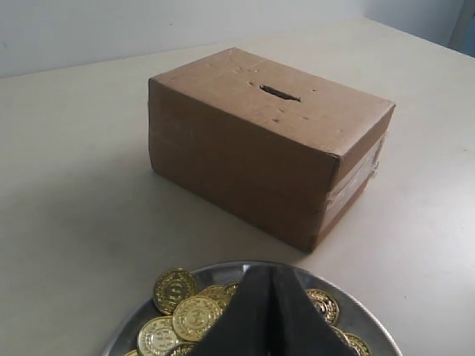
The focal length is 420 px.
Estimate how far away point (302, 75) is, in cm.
43.4
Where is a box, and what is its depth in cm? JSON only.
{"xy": [255, 162], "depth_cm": 35.6}
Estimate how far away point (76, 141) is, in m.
0.475
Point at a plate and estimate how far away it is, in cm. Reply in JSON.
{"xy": [384, 341], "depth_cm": 30.2}
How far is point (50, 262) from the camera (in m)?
0.336
